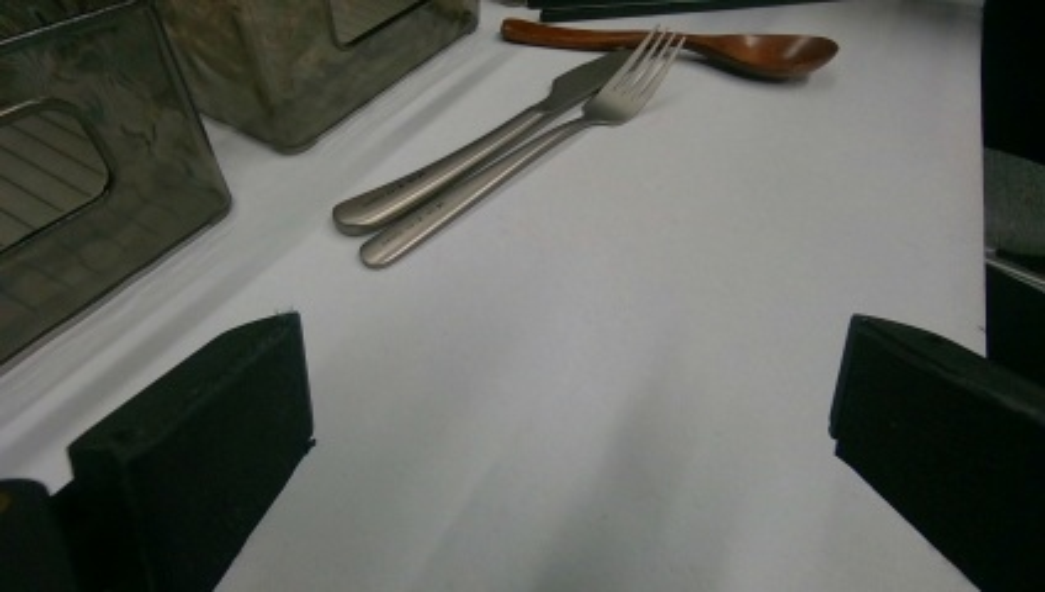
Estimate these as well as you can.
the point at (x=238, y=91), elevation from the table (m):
0.024
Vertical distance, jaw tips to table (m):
0.056
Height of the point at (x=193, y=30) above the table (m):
0.043
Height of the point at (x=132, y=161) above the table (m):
0.037
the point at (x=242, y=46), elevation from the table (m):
0.045
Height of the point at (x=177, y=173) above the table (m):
0.025
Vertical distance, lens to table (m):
0.149
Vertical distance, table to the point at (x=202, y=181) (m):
0.018
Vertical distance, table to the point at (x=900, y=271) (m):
0.000
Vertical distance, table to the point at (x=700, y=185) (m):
0.000
